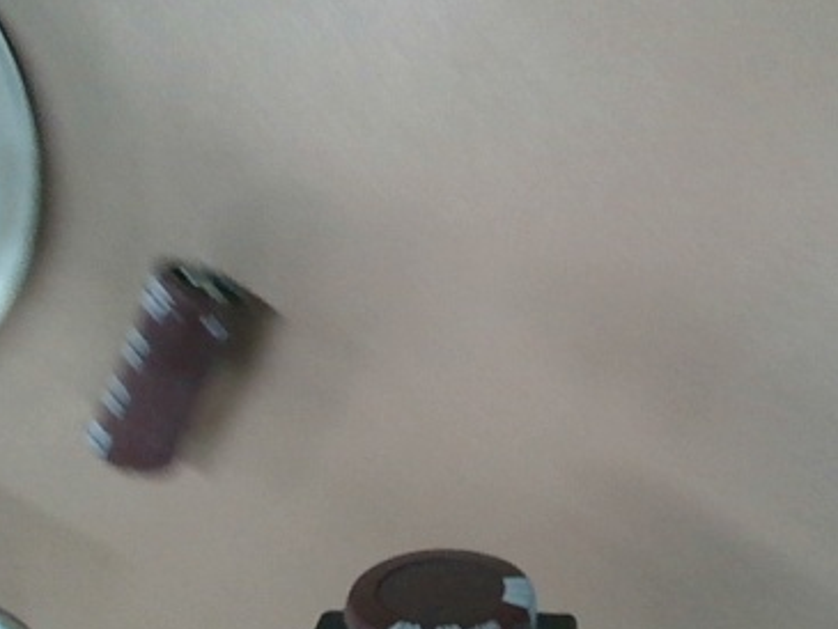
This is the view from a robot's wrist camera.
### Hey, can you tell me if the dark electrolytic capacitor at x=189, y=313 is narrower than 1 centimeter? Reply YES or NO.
NO

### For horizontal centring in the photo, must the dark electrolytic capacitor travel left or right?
right

